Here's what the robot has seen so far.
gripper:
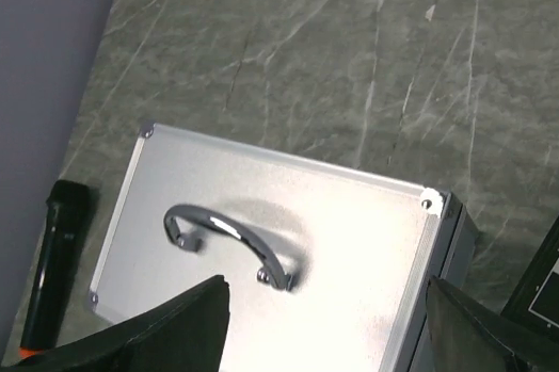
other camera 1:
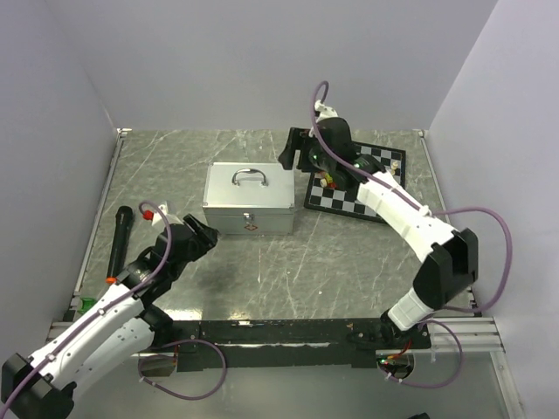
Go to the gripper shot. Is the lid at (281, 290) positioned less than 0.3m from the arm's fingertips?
yes
